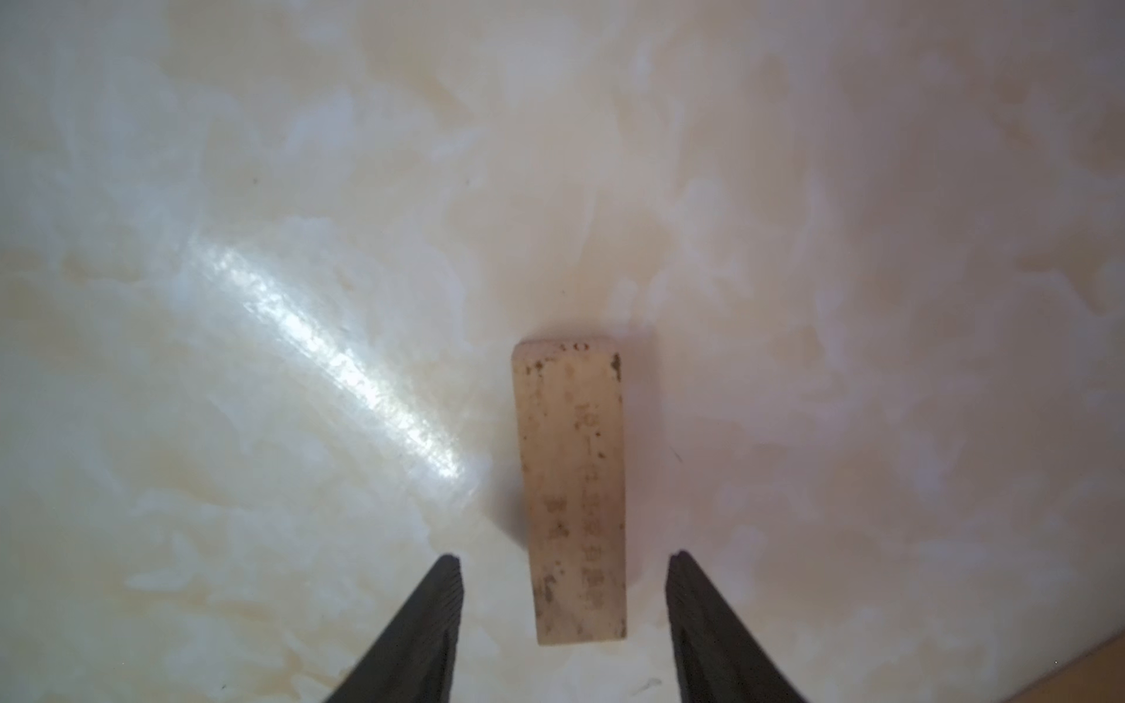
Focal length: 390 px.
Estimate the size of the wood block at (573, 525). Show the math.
Physical size: about 7.6 cm
Opposite edges: (565, 340), (579, 641)
Size in the image = sqrt((579 - 565)^2 + (641 - 340)^2) = 301 px
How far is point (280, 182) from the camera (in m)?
0.09
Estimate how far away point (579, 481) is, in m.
0.09
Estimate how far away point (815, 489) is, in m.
0.11
